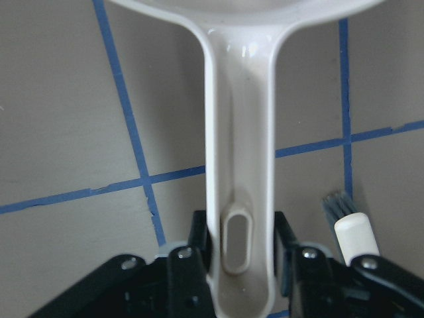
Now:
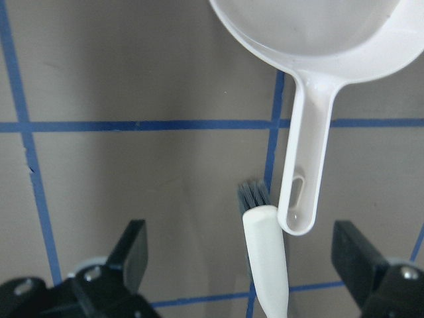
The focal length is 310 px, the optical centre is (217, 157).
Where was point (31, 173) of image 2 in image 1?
[152, 216]
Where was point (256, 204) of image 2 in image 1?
[344, 213]
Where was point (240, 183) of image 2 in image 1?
[324, 197]
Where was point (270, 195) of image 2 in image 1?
[353, 204]
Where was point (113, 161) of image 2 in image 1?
hidden
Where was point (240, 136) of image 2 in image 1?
[318, 156]
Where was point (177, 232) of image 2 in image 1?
hidden
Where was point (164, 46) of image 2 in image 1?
hidden
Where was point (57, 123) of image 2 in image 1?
[169, 173]
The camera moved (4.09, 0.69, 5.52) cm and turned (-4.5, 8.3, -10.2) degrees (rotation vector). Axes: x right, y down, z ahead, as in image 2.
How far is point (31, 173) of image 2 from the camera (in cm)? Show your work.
Same point in image 1: (152, 216)
Lens distortion: small
With the camera's turn undone = (152, 216) rotated by (4.5, -8.3, 10.2) degrees = (97, 176)
Shift in x = 97 − 31 = 66 px
Pixels from centre = 97 − 217 = -120 px
Depth = (focal length × move right − pixels from centre × move ahead) ÷ shift = (310 × 4.09 − (-120) × 5.52) ÷ 66 = (1267.9 − (-662.4)) ÷ 66 = 1930.3 ÷ 66 = 29.2 cm
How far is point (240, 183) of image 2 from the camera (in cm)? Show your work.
Same point in image 1: (324, 197)
Lens distortion: small
With the camera's turn undone = (324, 197) rotated by (4.5, -8.3, 10.2) degrees = (269, 185)
Shift in x = 269 − 240 = 29 px
Pixels from centre = 269 − 217 = 52 px
Depth = (focal length × move right − pixels from centre × move ahead) ÷ shift = (310 × 4.09 − 52 × 5.52) ÷ 29 = (1267.9 − 287.04) ÷ 29 = 980.86 ÷ 29 = 33.8 cm
